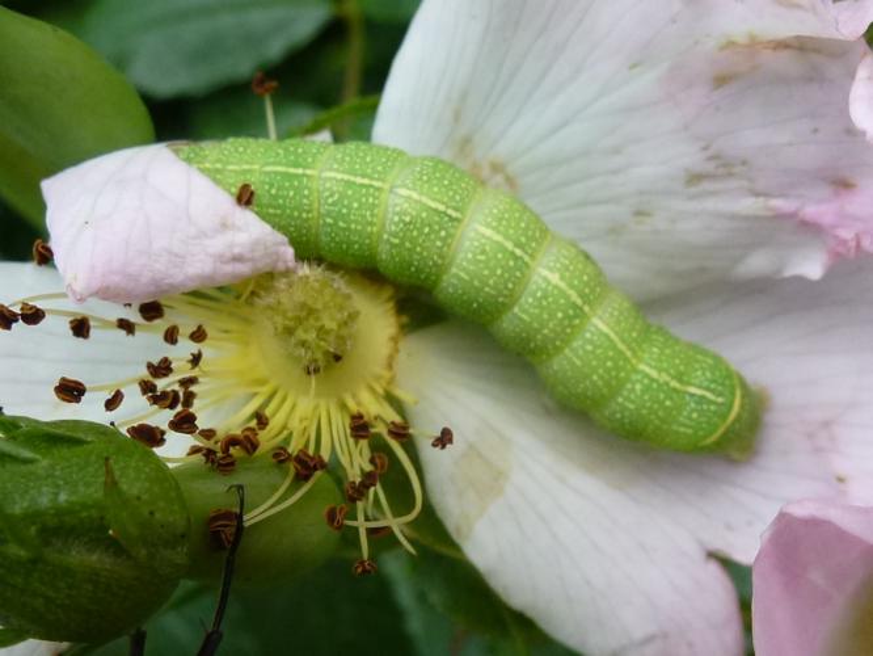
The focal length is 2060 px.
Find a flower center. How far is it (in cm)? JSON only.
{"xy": [271, 385], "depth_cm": 9.0}
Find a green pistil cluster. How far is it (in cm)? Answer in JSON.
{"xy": [310, 315], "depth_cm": 8.7}
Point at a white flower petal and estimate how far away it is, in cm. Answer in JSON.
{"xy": [152, 228], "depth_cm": 7.8}
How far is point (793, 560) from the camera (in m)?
0.074
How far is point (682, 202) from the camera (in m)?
0.084
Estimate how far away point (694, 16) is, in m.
0.081
